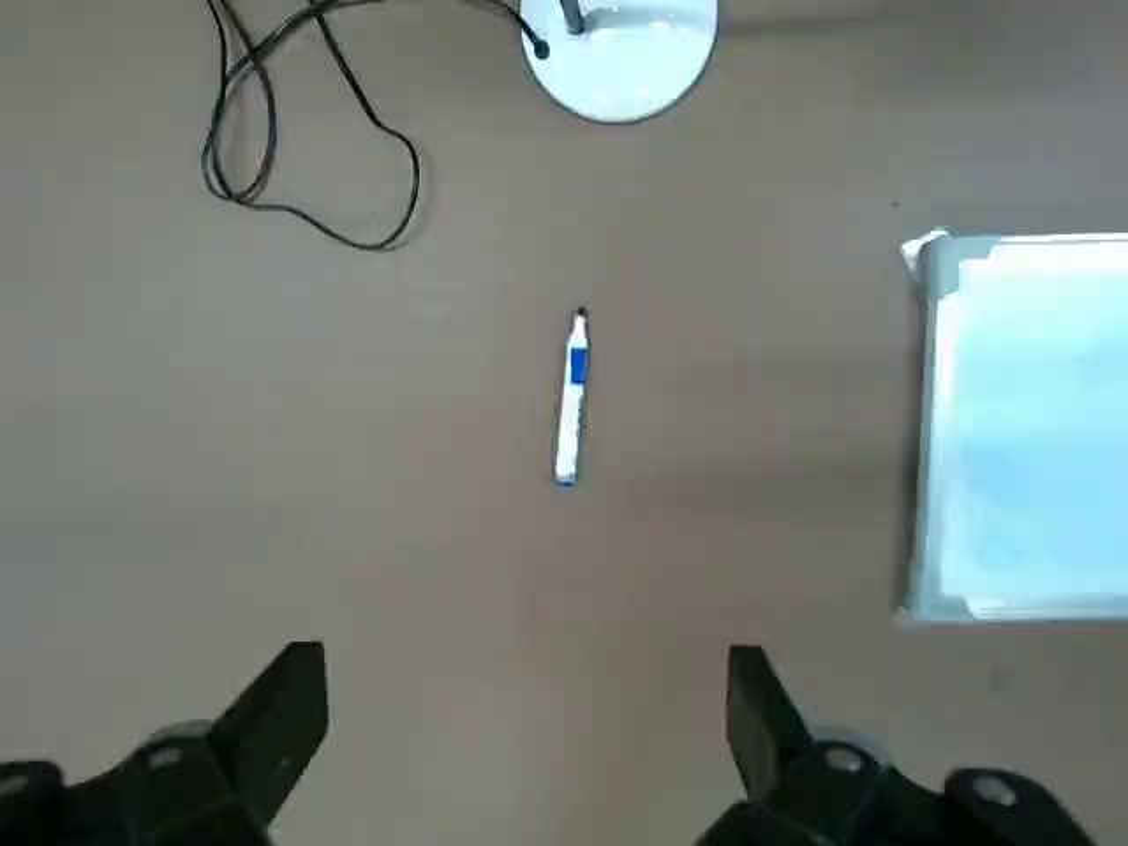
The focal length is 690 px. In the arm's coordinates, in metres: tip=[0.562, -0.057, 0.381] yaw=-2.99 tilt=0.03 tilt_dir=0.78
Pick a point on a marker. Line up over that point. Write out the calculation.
Marker: at (577, 339)
Where the gripper would land: (575, 429)
Error right in the picture ≈ 0.001 m
Error up in the picture ≈ 0.068 m
Picture right, in the arm's axes = (cos(yaw), sin(yaw)) = (cos(-2.99), sin(-2.99)) = (-0.989, -0.151)
Picture up, in the arm's axes = (-sin(yaw), cos(yaw)) = (0.151, -0.989)
Move = error right * picture right + error up * picture up = 0.001 * (-0.989, -0.151) + 0.068 * (0.151, -0.989) = (0.009, -0.067) m
Goal = tip + move = (0.562, -0.057) + (0.009, -0.067) = (0.571, -0.124) m
Length of the move = sqrt(0.009^2 + (-0.067)^2) = 0.068 m
Lined up to begin with (within 0.02 m)? 0.068 >= 0.02, so no
